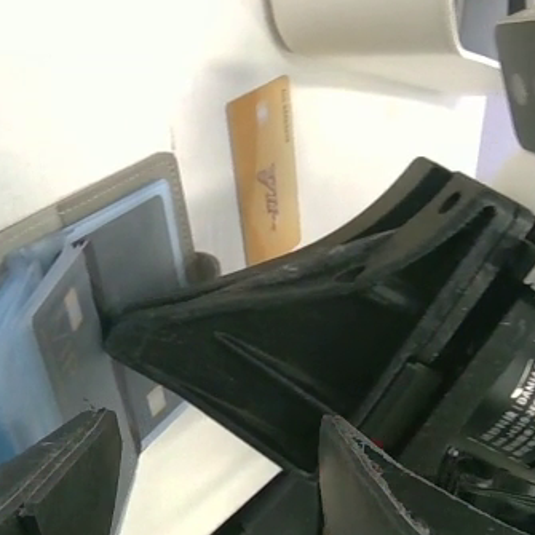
Q1. gripper has to go left to reach the gold card @ [259, 117]? Answer yes or no.
A1. No.

Q2. How much approach distance remains between the fingertips and the gold card @ [259, 117], in millimeters? Tell me briefly.
A2. 176 mm ahead.

